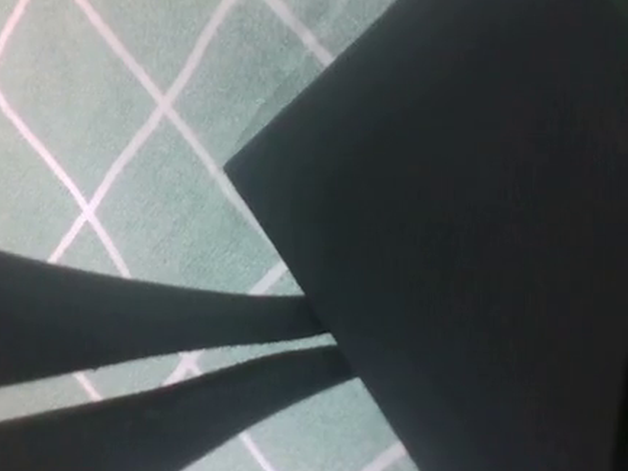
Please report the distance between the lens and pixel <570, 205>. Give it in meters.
approx. 0.131 m
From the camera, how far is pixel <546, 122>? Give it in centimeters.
approx. 13.1 cm
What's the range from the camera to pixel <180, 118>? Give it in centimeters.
approx. 21.8 cm
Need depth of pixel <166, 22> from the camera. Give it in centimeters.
approx. 21.5 cm
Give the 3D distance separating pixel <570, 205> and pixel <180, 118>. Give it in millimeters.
approx. 115 mm
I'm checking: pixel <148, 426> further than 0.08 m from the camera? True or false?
true
